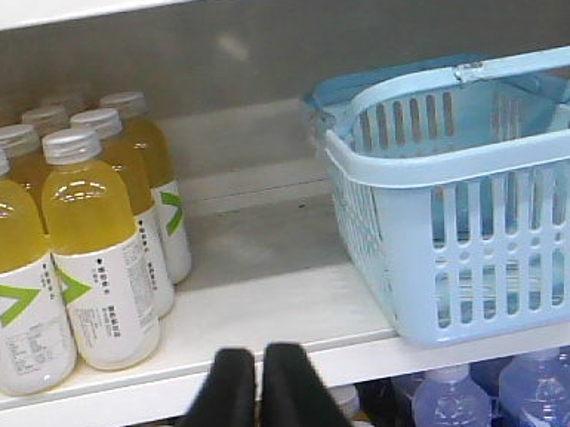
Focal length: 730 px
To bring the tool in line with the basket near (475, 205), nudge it right.
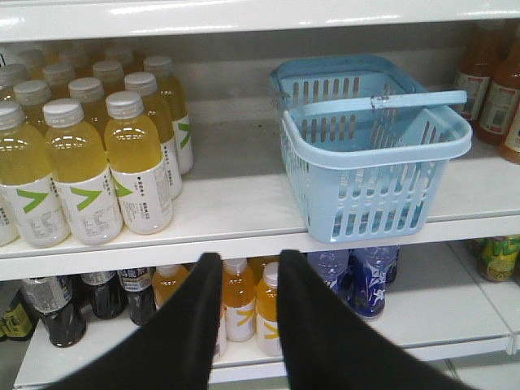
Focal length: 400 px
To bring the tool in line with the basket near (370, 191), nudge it right.
